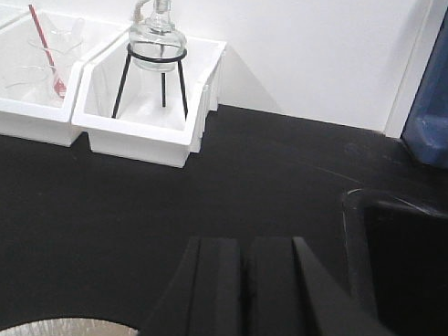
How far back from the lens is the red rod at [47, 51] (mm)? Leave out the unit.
703

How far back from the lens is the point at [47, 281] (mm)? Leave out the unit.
447

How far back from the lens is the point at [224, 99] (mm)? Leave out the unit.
786

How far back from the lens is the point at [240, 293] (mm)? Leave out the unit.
92

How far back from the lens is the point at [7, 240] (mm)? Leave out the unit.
485

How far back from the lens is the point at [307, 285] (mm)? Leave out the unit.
92

